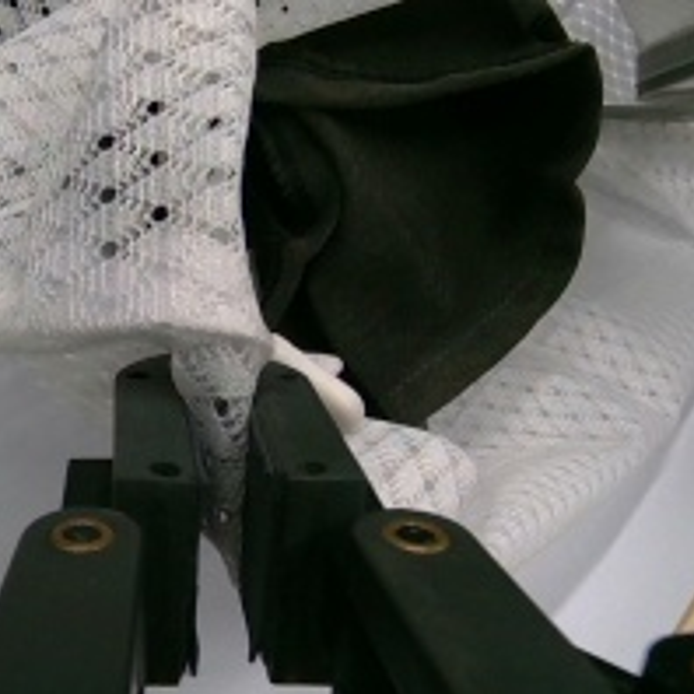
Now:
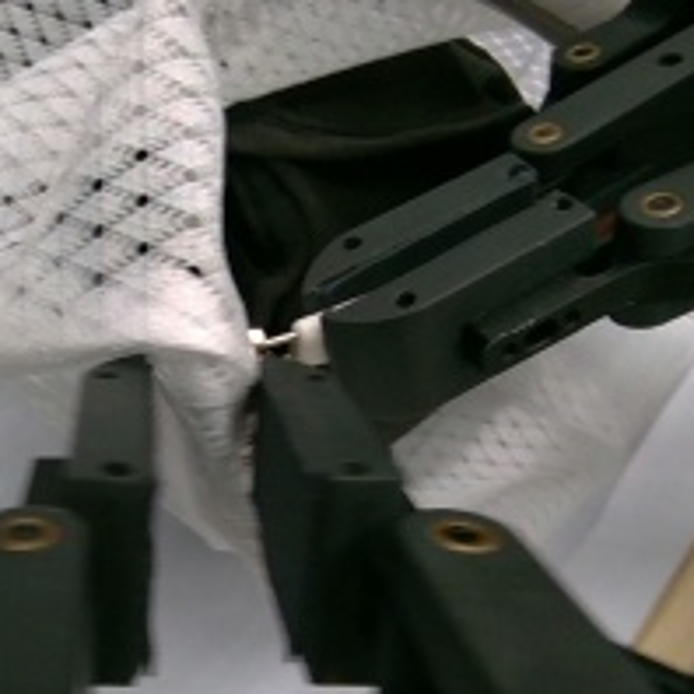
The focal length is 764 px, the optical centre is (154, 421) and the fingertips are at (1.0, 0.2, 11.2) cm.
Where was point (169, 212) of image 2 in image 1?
[190, 168]
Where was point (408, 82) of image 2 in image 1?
[451, 21]
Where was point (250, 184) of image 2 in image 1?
[278, 136]
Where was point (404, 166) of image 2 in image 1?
[449, 112]
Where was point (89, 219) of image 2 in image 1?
[96, 181]
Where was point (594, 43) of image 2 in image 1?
out of view
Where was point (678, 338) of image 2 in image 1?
out of view
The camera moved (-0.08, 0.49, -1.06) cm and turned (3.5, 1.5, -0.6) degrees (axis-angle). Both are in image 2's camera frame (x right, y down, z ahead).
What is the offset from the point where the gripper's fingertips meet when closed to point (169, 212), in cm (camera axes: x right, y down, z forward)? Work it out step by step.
Match in image 1: (190, 168)
Lens distortion: small
Without the rotation = (190, 168) rotated by (-3.5, -1.5, 0.6) degrees = (172, 219)
Disparity in y = 219 - 212 = 7 px, too small to triangulate
Depth ~ 10.9 cm
Right of the camera = (x - centre x) * depth / focal length = (169 - 154) * 10.9 / 764 = 0.2 cm
Down from the camera = (y - centre y) * depth / focal length = (212 - 421) * 10.9 / 764 = -3.0 cm
From the fingertips = (right, down, depth) - fingertips = (0.2, -3.0, 10.9) - (1.0, 0.2, 11.2) = (-0.8, -3.2, -0.3) cm
Between the fingers? no
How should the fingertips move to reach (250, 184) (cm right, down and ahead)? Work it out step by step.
Match in image 1: (278, 136)
Lens distortion: small
Without the rotation = (278, 136) rotated by (-3.5, -1.5, 0.6) degrees = (258, 190)
Disparity in x = 258 - 250 = 8 px, too small to triangulate
Depth ~ 19.4 cm
Right of the camera = (x - centre x) * depth / focal length = (250 - 154) * 19.4 / 764 = 2.4 cm
Down from the camera = (y - centre y) * depth / focal length = (184 - 421) * 19.4 / 764 = -6.0 cm
From the fingertips = (right, down, depth) - fingertips = (2.4, -6.0, 19.4) - (1.0, 0.2, 11.2) = (1.4, -6.2, 8.2) cm
Between the fingers? no
